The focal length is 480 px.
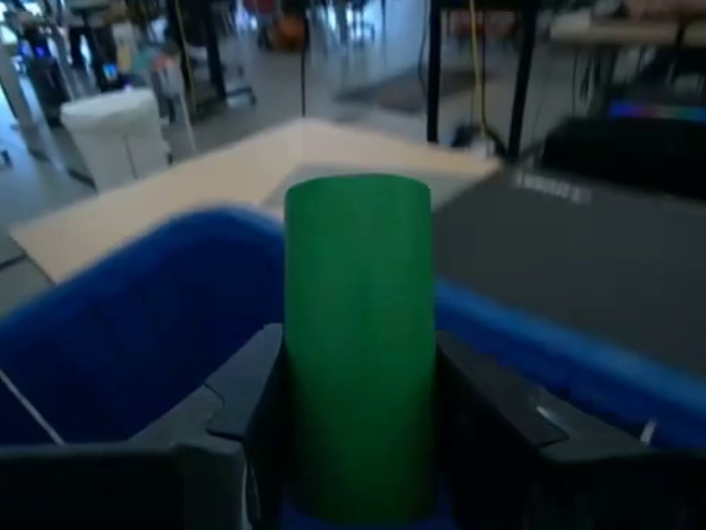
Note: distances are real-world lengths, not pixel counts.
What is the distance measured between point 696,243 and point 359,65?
4661 mm

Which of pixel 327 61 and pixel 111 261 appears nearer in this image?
pixel 111 261

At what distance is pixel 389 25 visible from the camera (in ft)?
17.216

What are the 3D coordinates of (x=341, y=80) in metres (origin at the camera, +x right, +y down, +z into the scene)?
(-0.110, -1.696, 4.398)

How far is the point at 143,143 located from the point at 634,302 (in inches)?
92.36

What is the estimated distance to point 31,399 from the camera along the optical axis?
283 millimetres

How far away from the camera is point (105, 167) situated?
90.77 inches

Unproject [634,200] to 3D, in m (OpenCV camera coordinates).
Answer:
(0.390, -0.089, 0.695)

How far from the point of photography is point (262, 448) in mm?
73

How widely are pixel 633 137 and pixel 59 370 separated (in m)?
1.701

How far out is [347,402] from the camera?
0.090 metres

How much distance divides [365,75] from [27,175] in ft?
9.630

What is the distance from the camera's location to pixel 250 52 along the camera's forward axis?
17.466 feet

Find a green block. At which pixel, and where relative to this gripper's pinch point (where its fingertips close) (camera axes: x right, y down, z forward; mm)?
(358, 324), offset (0, -8, -18)

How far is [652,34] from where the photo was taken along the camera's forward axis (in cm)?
164.3

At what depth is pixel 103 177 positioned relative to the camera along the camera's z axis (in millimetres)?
2344

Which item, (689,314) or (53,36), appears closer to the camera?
(689,314)

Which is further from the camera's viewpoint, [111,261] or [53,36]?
[53,36]
